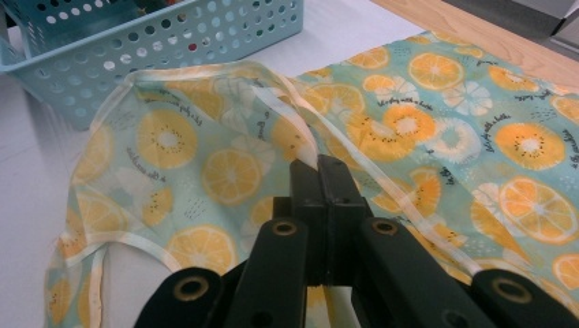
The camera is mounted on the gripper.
Seen from the camera, which is farther off, point (481, 233) or the basket at pixel (164, 41)? Use a full sentence. Of point (481, 233) and the basket at pixel (164, 41), the one sitting further away is the basket at pixel (164, 41).
Quick one: depth of point (165, 67)? No need to be exact. Use a full sentence. Seen from the camera, point (165, 67) lies at a depth of 291 millimeters.
I need the actual distance from the basket at pixel (164, 41) to point (40, 93), not the on-screen one. No need to be exact. Use a full sentence. In the real scene, the basket at pixel (164, 41) and point (40, 93) are separated by 109 millimeters, point to point.
